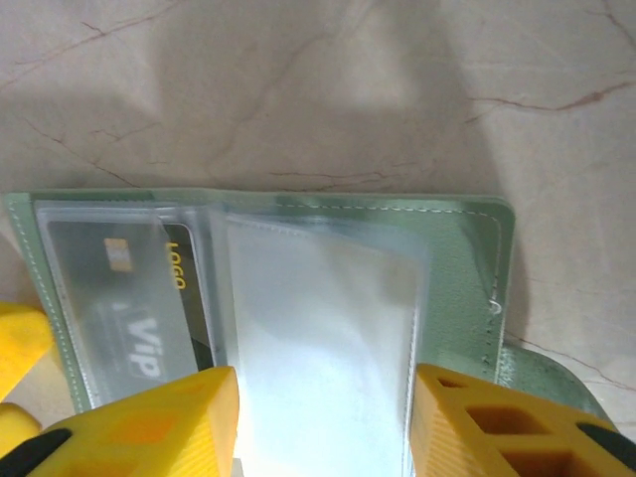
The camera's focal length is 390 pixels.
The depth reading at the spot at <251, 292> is 10.9cm.
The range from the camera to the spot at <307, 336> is 10.8cm.
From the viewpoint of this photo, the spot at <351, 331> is 10.4cm away.
